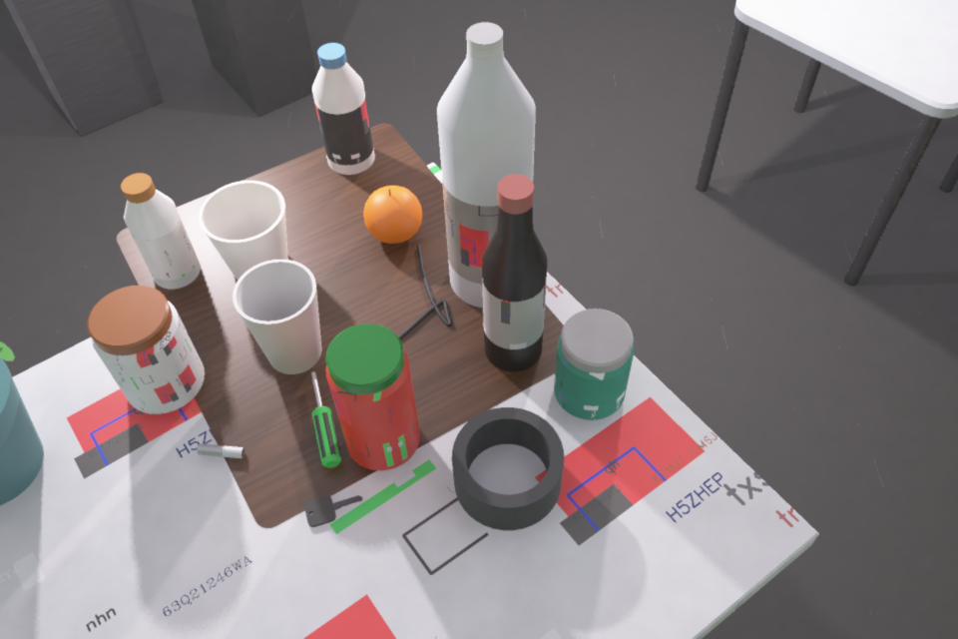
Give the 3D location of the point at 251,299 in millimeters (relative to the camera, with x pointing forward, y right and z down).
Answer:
(851, -224, -20)

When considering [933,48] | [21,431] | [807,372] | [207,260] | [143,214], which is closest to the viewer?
[21,431]

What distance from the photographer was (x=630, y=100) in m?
2.124

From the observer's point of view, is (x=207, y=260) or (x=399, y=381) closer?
(x=399, y=381)

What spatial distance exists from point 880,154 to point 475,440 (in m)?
1.588

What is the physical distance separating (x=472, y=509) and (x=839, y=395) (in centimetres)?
107.1

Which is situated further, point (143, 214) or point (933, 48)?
point (933, 48)

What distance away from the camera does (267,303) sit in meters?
0.872

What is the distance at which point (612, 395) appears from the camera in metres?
0.809

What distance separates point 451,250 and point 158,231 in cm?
30.2

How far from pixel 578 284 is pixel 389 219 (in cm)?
88.6

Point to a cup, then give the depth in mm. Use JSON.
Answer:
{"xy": [277, 301], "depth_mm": 877}

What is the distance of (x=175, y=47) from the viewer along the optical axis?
7.539 ft

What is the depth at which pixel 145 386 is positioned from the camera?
814 mm

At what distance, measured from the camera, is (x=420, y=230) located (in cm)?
100.2

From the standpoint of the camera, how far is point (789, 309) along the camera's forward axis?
67.92 inches

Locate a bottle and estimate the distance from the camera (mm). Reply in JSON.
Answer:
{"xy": [342, 113], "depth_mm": 986}

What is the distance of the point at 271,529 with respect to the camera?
2.569ft

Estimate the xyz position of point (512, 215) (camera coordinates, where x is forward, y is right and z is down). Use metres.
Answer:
(0.721, 0.028, -0.087)
